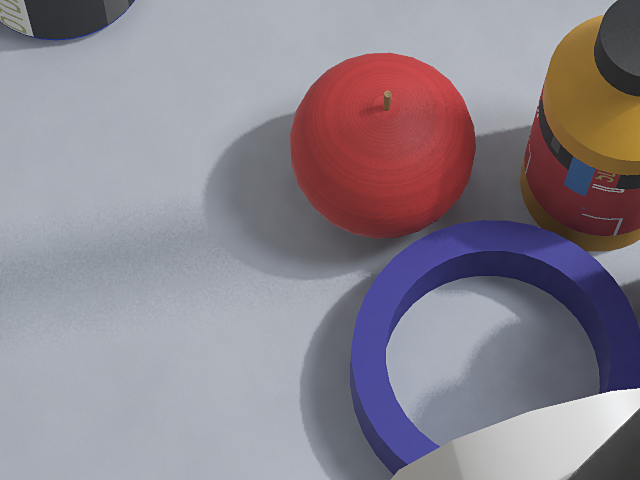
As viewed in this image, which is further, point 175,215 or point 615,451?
point 175,215

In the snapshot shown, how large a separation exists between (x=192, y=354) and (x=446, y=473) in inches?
8.46

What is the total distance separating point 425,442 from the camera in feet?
2.043

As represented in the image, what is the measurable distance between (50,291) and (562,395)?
18.4 cm

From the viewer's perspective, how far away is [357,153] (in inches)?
24.70

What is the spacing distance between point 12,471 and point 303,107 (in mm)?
159

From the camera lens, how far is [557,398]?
2.146 feet

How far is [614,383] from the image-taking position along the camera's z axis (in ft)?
2.071

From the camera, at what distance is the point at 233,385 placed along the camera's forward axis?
2.147 ft

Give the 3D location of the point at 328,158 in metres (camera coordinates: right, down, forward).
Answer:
(0.003, -0.027, 0.632)

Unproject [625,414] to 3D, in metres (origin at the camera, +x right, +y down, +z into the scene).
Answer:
(0.073, 0.042, 0.451)

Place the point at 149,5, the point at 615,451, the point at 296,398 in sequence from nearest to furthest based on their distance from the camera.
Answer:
the point at 615,451 < the point at 296,398 < the point at 149,5

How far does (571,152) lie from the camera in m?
0.615

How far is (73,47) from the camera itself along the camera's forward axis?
2.308 feet

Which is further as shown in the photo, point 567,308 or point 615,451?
point 567,308

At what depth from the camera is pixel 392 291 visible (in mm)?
643

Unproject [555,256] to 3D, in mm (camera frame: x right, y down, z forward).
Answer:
(81, 6, 648)

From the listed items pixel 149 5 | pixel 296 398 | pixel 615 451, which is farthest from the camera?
pixel 149 5

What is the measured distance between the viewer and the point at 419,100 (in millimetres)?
632

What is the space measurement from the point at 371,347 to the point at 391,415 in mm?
25

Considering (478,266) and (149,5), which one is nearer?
(478,266)

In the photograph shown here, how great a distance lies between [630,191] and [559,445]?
0.641 feet

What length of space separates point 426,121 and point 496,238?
0.051m
